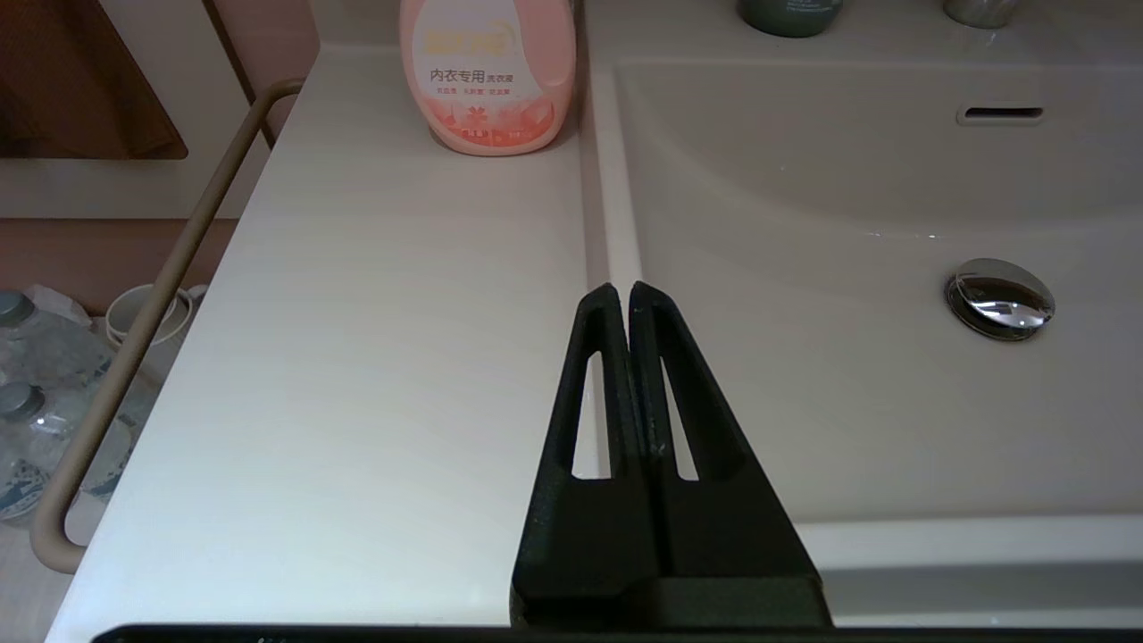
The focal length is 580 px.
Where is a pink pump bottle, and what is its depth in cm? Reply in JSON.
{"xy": [487, 76], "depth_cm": 39.2}
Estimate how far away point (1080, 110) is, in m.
0.453
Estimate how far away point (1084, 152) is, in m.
0.464
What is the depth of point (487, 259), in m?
0.387
